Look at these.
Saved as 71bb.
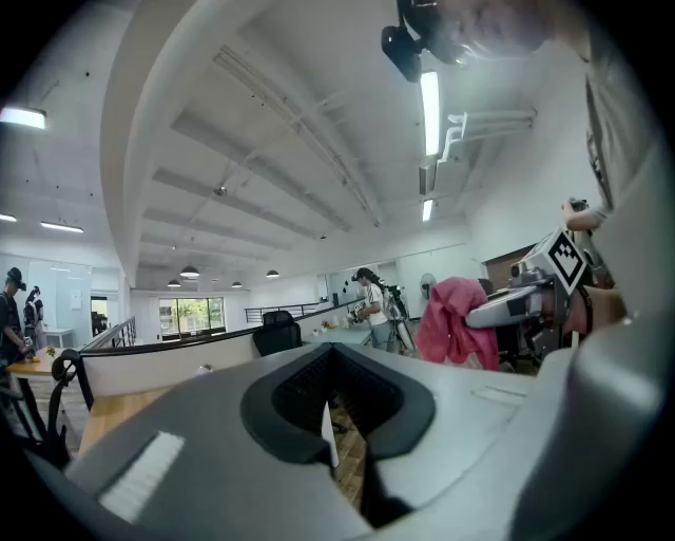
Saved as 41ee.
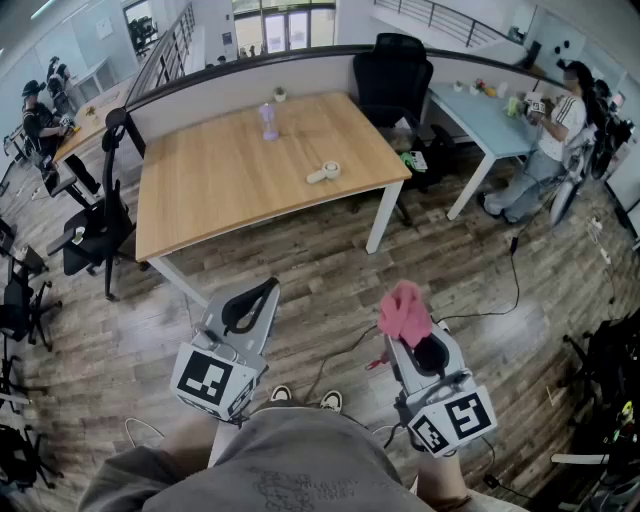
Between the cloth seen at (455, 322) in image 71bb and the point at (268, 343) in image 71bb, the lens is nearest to the cloth seen at (455, 322) in image 71bb.
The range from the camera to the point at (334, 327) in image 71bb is 2.28 m.
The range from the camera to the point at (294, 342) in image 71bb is 1.55 m.
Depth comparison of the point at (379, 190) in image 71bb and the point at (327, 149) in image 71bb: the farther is the point at (379, 190) in image 71bb.
